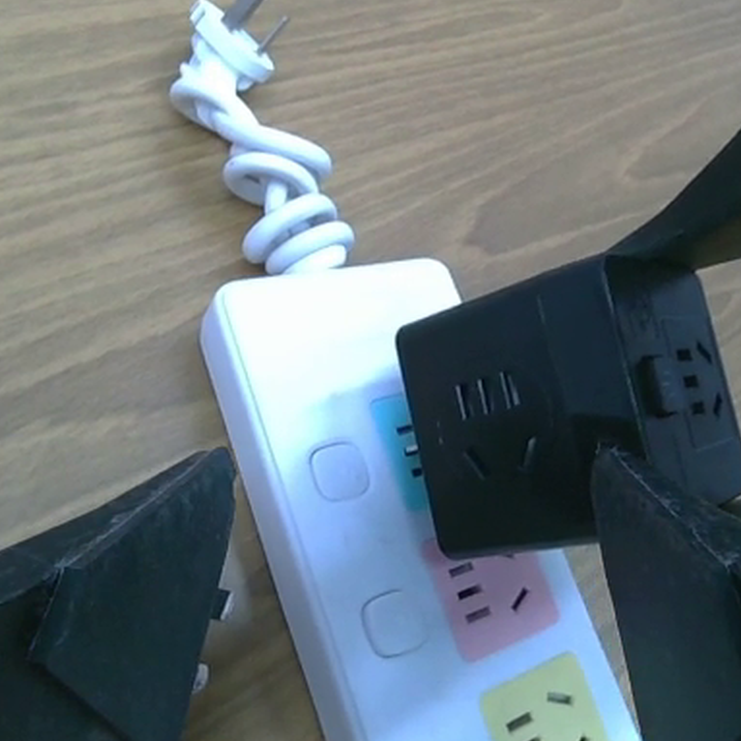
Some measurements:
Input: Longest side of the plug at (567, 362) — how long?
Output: 3.0 inches
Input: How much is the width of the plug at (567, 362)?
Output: 1.8 inches
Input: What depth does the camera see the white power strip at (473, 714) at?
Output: 7.6 inches
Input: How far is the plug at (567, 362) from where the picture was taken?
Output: 6.3 inches
